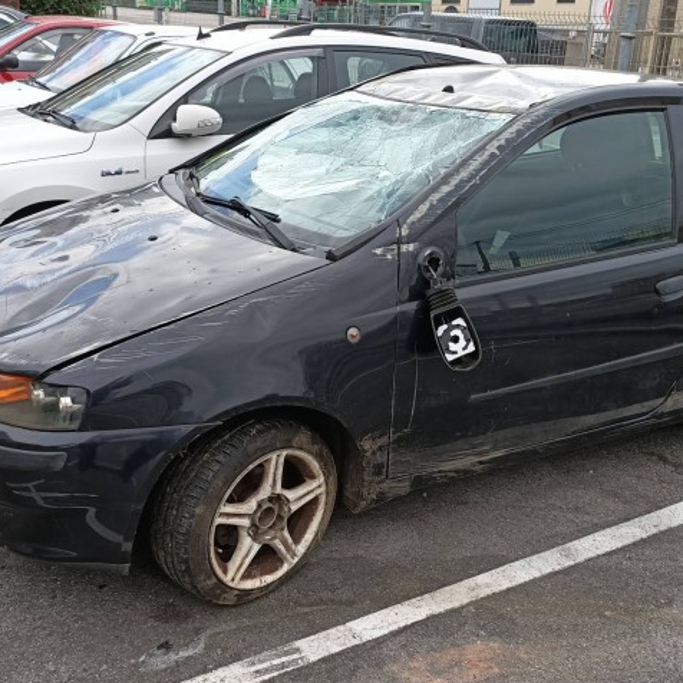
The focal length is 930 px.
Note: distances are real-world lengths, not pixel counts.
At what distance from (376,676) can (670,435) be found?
241 cm

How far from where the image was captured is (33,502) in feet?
8.70

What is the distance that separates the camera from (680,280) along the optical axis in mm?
3565

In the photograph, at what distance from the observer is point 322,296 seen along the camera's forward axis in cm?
289

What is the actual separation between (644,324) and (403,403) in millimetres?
1095

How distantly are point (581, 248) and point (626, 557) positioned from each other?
117 cm

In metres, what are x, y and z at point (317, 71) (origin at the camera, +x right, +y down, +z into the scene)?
(-0.15, -1.73, 6.00)

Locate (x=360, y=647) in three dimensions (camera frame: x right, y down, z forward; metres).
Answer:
(0.06, 0.95, 2.83)

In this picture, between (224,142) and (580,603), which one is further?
(224,142)

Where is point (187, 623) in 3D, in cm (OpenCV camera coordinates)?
(-49, 89, 292)

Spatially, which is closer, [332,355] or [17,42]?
[332,355]

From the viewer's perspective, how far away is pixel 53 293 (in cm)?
295

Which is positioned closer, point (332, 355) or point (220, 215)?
point (332, 355)

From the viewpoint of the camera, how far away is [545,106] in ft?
11.1

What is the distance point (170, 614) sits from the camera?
9.68 feet

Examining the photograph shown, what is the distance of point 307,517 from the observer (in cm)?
311

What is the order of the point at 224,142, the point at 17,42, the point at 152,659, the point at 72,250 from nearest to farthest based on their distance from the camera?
1. the point at 152,659
2. the point at 72,250
3. the point at 224,142
4. the point at 17,42

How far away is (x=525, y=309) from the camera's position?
321 cm

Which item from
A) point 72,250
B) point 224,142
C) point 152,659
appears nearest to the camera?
point 152,659

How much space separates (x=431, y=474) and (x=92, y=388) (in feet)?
4.09

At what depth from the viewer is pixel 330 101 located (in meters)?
4.10

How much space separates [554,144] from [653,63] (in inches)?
343

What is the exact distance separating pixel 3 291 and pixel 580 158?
2078 mm
